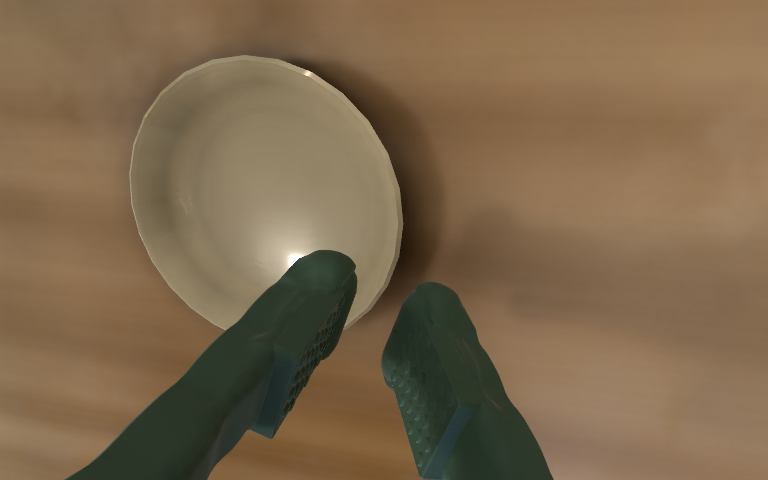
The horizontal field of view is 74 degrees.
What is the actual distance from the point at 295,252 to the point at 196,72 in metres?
0.070

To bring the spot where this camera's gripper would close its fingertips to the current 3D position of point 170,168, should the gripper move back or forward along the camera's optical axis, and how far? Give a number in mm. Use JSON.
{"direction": "forward", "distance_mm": 52}

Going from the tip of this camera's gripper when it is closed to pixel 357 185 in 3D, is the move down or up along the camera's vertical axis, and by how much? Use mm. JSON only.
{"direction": "up", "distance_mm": 38}

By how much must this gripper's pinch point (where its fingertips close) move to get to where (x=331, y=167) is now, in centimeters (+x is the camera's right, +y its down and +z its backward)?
(-1.5, -4.5, -4.1)

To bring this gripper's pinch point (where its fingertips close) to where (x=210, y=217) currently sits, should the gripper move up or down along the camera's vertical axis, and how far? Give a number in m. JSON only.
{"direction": "up", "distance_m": 0.028}

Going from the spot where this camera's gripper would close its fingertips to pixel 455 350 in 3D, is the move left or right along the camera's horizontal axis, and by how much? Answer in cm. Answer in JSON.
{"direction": "right", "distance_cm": 1.9}

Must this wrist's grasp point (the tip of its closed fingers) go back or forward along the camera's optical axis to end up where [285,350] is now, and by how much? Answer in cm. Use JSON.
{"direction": "back", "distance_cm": 4.1}

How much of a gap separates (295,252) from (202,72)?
0.226 feet

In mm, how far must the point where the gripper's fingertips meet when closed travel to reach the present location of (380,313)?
59

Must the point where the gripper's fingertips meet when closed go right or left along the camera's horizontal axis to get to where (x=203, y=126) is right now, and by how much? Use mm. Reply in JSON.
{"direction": "left", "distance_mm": 60}

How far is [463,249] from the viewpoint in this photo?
176 mm

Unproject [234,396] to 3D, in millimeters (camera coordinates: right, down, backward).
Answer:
(-24, 26, -83)

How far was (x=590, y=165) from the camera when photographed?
0.158 metres

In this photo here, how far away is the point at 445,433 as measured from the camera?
99 mm

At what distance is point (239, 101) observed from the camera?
174 millimetres

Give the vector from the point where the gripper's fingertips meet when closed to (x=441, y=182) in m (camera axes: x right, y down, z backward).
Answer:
(0.023, -0.039, -0.037)

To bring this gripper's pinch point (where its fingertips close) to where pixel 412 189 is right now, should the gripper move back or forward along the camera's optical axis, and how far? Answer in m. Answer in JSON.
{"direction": "forward", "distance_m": 0.040}

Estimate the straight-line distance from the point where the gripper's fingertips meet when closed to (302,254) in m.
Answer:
0.063

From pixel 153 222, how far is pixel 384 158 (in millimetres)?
93

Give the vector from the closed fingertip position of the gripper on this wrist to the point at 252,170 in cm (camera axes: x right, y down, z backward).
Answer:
(-4.4, -4.5, -4.9)
